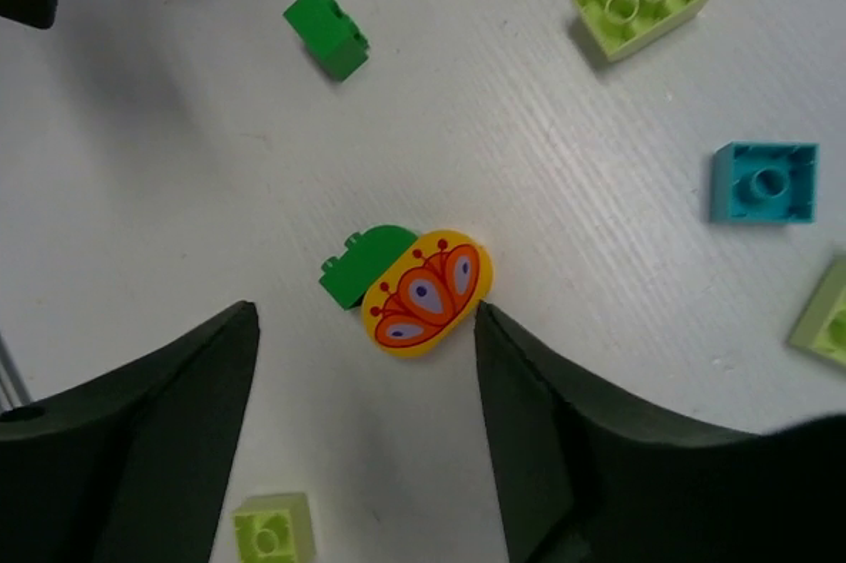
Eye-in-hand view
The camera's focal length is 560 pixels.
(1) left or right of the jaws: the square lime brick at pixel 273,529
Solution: left
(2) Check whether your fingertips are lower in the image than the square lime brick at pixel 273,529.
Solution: no
